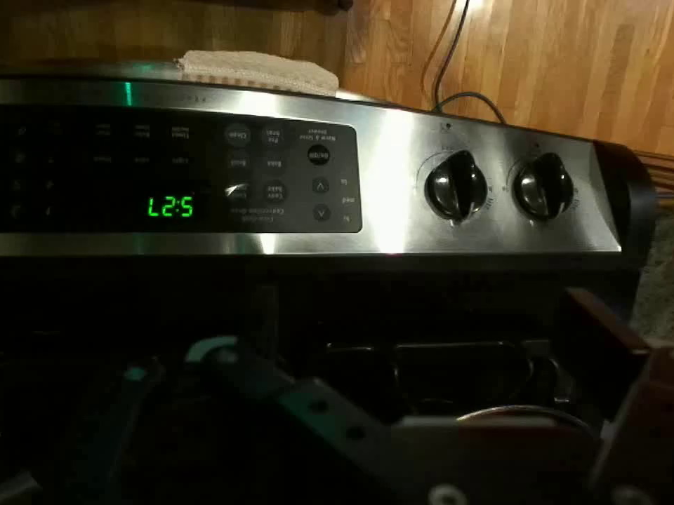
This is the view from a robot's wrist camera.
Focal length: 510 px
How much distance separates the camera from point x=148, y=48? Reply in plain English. The camera is separated from point x=148, y=48 by 1126 millimeters.
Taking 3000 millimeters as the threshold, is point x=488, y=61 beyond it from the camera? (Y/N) N
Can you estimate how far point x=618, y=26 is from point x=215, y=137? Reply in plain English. Between point x=215, y=137 and point x=618, y=26, the distance is 1355 millimeters.
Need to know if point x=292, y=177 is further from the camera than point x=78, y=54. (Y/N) N
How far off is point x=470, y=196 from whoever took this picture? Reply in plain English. Point x=470, y=196 has a depth from the camera of 406 millimeters.
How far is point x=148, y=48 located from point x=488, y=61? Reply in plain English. distance from point x=148, y=48 to point x=488, y=61 is roughly 810 millimeters
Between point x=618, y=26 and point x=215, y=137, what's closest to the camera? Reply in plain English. Looking at point x=618, y=26 and point x=215, y=137, the camera sits closer to point x=215, y=137.
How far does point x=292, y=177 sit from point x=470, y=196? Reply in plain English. distance from point x=470, y=196 to point x=292, y=177 is roughly 140 millimeters
